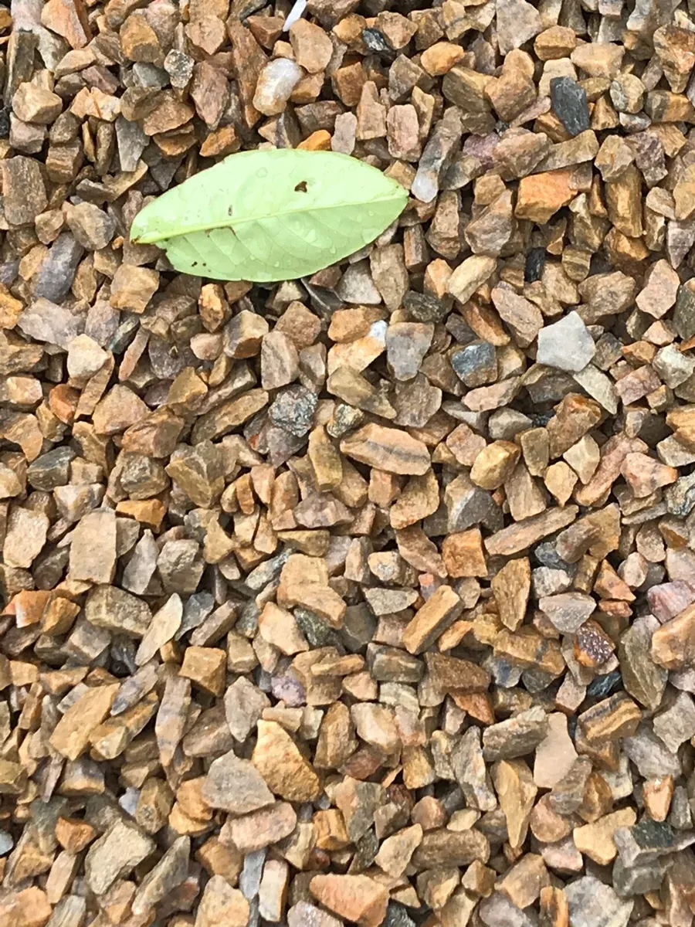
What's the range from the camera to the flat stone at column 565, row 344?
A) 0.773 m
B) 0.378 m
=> B)
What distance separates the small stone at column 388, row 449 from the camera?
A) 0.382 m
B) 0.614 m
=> A)
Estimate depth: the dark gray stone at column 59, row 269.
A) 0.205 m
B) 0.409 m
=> B)
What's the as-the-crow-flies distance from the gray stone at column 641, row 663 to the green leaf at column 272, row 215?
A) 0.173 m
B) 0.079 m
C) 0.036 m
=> A)
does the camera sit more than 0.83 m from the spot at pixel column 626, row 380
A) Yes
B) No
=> B)
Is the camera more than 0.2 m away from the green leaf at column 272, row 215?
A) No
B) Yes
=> B)
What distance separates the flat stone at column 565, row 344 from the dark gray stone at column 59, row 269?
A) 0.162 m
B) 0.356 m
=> A)
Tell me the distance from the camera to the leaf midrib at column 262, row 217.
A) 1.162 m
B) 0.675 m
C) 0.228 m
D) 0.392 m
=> D)
